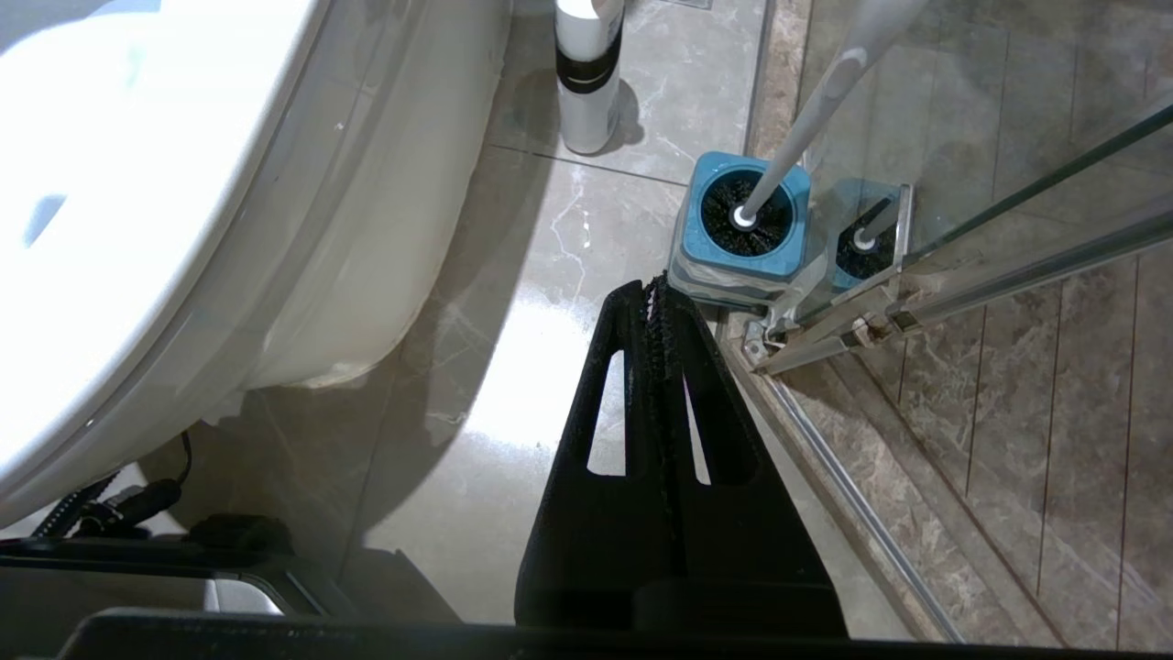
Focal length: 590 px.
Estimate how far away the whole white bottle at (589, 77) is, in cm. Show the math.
Actual span ≈ 5.6 cm
Endpoints: (558, 77), (619, 77)
Span in the image = 619 - 558 = 61 px
Depth = focal length * actual span / span in the image = 590 * 5.6 / 61 = 54.2 cm
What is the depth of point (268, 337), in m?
0.359
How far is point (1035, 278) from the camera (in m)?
0.227
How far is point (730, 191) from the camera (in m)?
0.505
